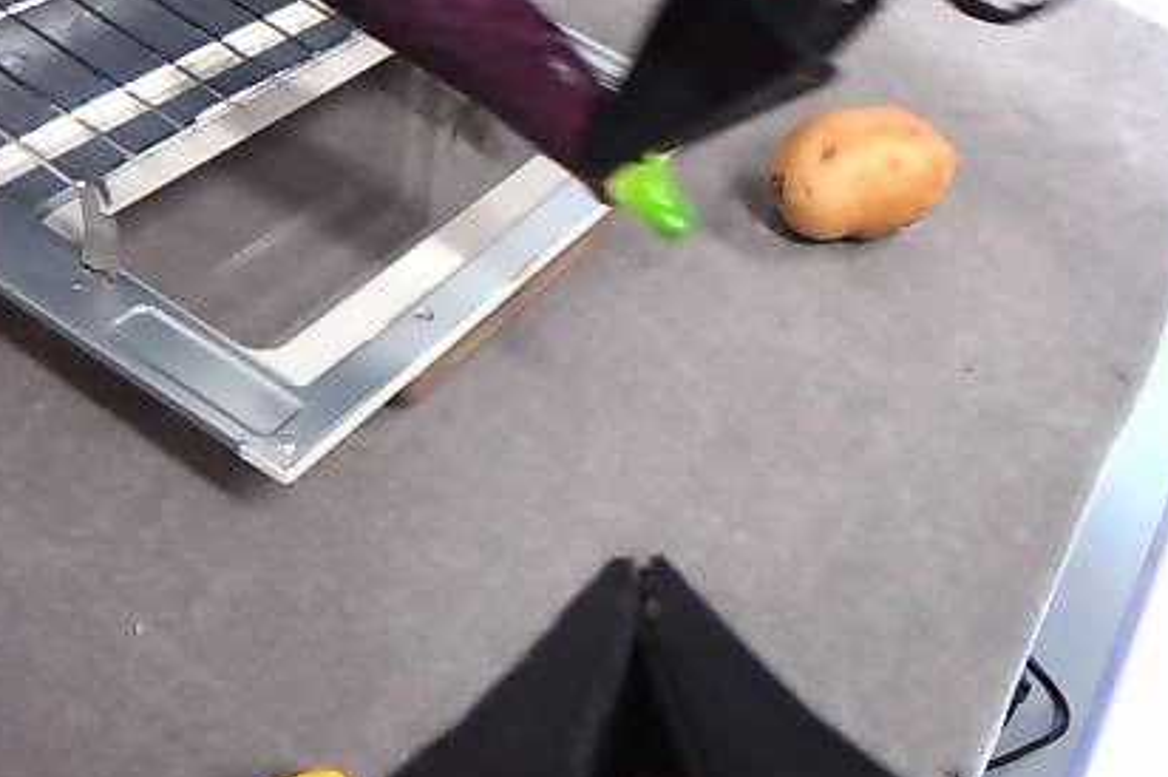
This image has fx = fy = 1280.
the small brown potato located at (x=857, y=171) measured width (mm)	59
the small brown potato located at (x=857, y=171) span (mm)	88
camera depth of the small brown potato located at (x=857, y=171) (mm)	588
